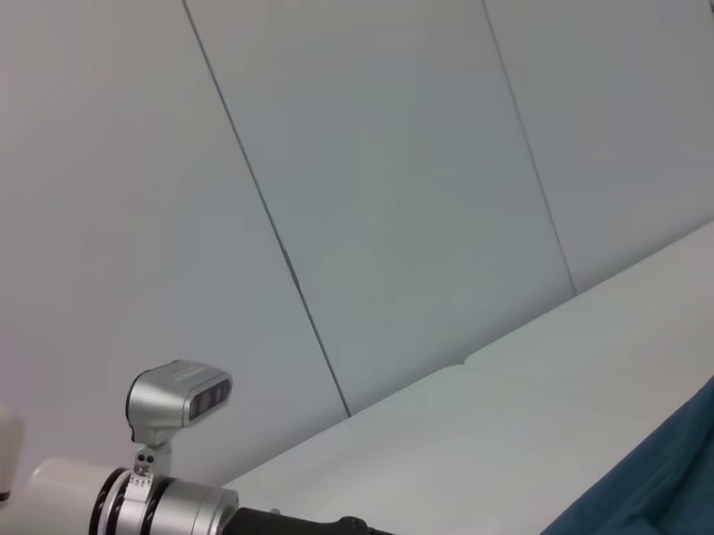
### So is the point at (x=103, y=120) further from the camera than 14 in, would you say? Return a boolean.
true

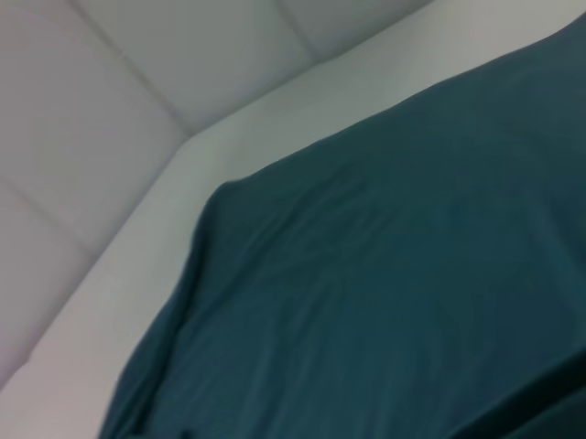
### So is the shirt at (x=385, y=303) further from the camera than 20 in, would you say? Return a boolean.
false

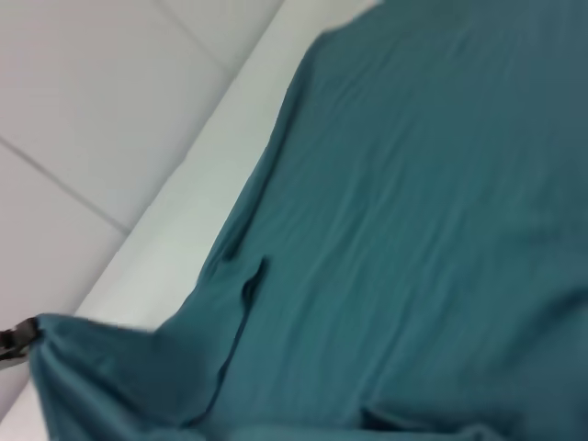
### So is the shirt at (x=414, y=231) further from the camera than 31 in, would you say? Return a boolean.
false

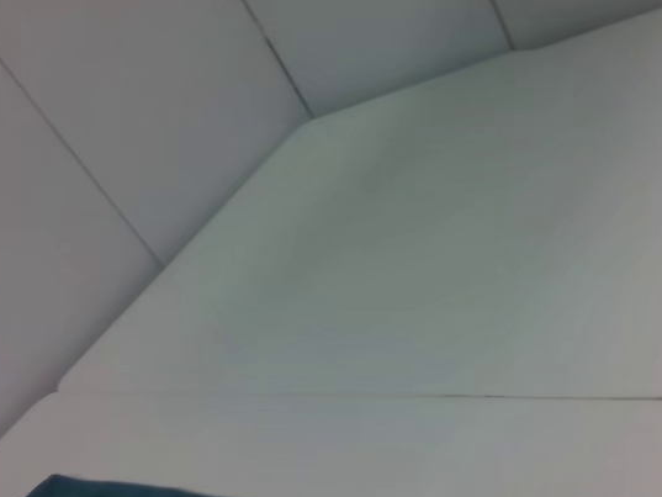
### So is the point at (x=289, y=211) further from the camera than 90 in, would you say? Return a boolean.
false

